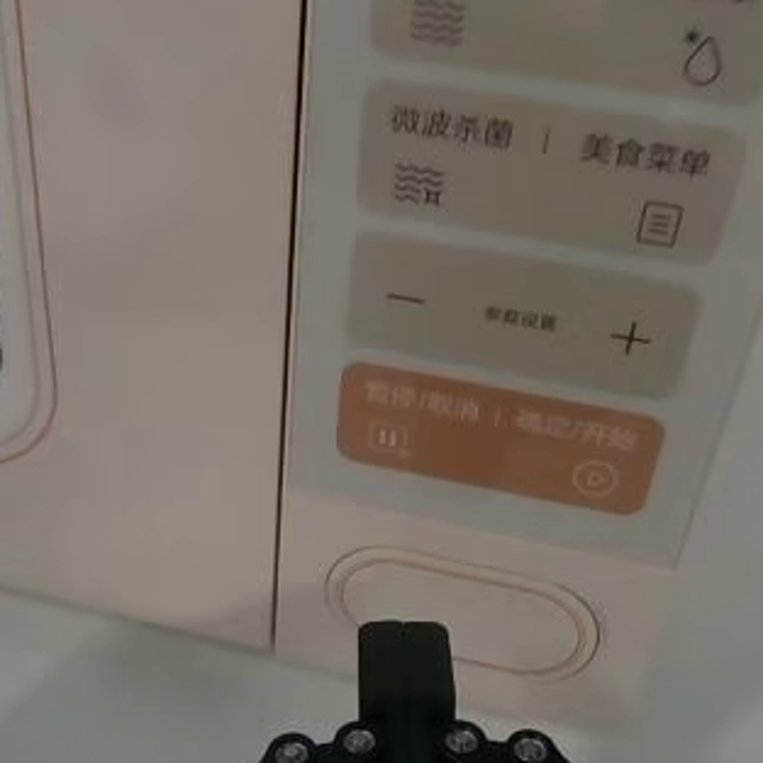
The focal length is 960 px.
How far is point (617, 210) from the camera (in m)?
0.15
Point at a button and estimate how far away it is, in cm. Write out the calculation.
Location: (510, 625)
Edge pixels: (329, 574), (595, 647)
Size in pixels = sqrt((595 - 329)**2 + (647 - 574)**2) = 276 px
Physical size ~ 5.8 cm
Distance = focal length * physical size / size in pixels = 960 * 5.8 / 276 = 20.2 cm
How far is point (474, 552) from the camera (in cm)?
19.4
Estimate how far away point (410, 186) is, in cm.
15.8
